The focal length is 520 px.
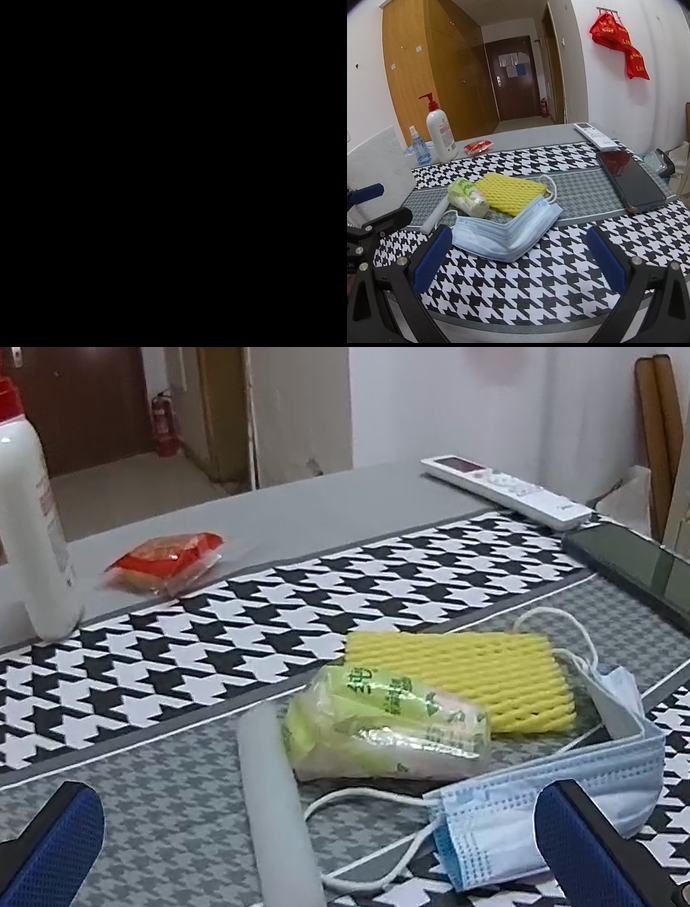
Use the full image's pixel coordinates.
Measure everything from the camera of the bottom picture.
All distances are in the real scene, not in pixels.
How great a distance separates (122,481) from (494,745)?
327.8cm

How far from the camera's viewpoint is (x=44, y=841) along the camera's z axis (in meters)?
0.079

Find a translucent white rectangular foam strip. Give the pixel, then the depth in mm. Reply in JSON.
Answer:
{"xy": [280, 832], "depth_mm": 186}

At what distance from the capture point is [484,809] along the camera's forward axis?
0.597 ft

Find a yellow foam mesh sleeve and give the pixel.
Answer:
[476, 675]

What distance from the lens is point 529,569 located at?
0.370 meters

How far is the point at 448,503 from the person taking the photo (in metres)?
0.477

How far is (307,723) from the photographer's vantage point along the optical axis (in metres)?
0.206

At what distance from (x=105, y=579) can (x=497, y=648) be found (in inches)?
11.49

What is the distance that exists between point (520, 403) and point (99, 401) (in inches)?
115.04

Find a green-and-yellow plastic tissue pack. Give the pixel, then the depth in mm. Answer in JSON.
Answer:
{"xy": [387, 721], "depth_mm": 203}

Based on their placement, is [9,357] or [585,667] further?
[9,357]

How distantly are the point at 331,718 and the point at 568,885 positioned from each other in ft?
0.402

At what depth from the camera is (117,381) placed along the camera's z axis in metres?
3.146

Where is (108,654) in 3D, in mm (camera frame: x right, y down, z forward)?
(-145, 16, 299)

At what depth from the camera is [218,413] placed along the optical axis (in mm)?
2550

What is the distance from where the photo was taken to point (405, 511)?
461mm

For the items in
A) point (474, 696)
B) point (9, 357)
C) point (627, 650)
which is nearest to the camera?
point (474, 696)

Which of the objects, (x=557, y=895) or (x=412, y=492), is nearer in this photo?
(x=557, y=895)

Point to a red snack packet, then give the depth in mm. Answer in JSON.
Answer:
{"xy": [166, 560], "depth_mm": 350}

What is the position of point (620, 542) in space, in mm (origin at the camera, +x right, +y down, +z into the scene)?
(226, -69, 382)
